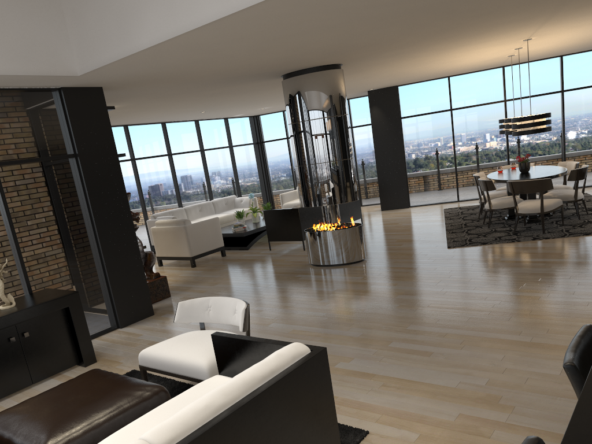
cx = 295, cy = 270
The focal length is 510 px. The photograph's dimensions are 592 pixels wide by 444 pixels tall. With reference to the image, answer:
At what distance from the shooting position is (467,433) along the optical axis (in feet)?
9.68

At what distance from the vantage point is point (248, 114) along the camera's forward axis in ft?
42.4

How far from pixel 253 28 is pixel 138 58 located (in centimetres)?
115

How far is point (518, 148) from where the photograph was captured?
36.2 feet

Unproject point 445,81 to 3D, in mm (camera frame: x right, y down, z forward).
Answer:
(3247, -4121, 11087)

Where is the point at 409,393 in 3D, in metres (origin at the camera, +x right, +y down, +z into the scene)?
(0.78, 0.84, 3.51)

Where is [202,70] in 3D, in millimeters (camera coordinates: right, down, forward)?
(-1052, -2255, 5751)

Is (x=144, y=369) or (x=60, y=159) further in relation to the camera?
(x=60, y=159)

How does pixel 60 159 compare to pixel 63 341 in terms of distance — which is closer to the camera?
pixel 63 341

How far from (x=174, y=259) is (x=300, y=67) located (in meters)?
4.18

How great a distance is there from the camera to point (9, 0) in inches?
176

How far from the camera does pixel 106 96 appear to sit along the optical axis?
647cm

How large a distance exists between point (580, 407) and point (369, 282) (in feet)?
17.0

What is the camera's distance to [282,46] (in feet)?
16.7

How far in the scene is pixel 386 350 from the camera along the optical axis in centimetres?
426

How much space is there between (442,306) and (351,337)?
3.53 ft

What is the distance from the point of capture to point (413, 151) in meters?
11.7

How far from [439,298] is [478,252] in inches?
75.5

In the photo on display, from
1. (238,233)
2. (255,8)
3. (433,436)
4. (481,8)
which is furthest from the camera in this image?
(238,233)

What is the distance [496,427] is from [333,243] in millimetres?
4585

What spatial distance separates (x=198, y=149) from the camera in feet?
39.8

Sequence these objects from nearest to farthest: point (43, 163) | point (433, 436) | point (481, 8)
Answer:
point (433, 436), point (481, 8), point (43, 163)

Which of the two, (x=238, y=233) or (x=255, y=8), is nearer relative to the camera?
(x=255, y=8)
